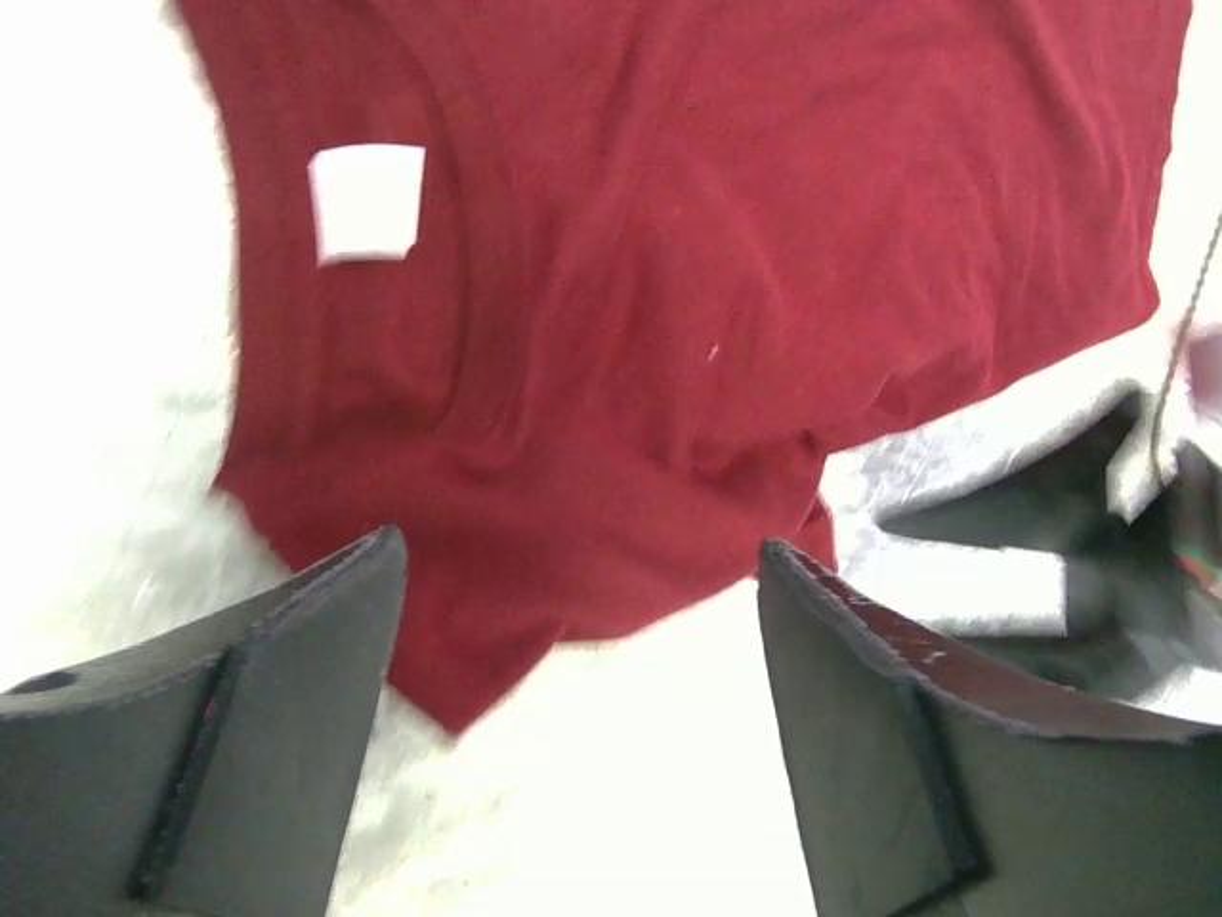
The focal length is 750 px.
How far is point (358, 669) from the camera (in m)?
0.123
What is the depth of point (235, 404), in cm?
22.2
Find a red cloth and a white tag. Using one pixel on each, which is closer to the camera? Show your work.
Red cloth: at (739, 239), depth ≈ 31.7 cm
White tag: at (367, 186), depth ≈ 23.2 cm
Compare the depths: 23.2 < 31.7
Answer: white tag
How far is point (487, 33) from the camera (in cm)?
24.7
